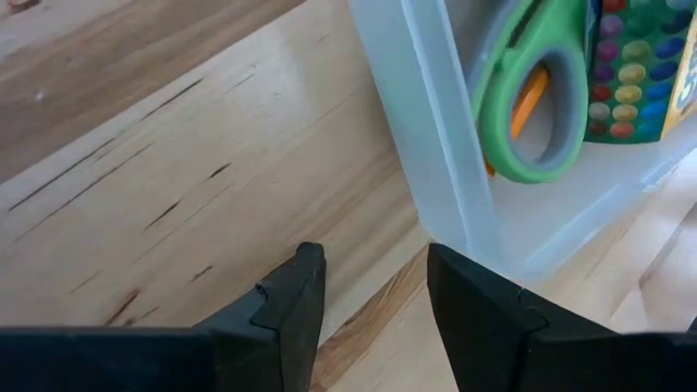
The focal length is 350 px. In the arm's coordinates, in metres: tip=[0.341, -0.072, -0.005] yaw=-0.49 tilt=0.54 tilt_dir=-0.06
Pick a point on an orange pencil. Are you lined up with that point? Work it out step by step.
Orange pencil: at (528, 100)
Spot straight below the gripper: (369, 253)
Error right in the picture ≈ 0.057 m
Error up in the picture ≈ 0.051 m
Picture right, in the arm's axes = (cos(yaw), sin(yaw)) = (cos(-0.49), sin(-0.49)) = (0.882, -0.471)
Picture up, in the arm's axes = (-sin(yaw), cos(yaw)) = (0.471, 0.882)
Move = error right * picture right + error up * picture up = 0.057 * (0.882, -0.471) + 0.051 * (0.471, 0.882) = (0.074, 0.018) m
New position = tip + move = (0.341, -0.072) + (0.074, 0.018) = (0.415, -0.054) m
Distance to move = sqrt(0.074^2 + 0.018^2) = 0.076 m
Lined up (within 0.02 m)? 0.076 >= 0.02, so no
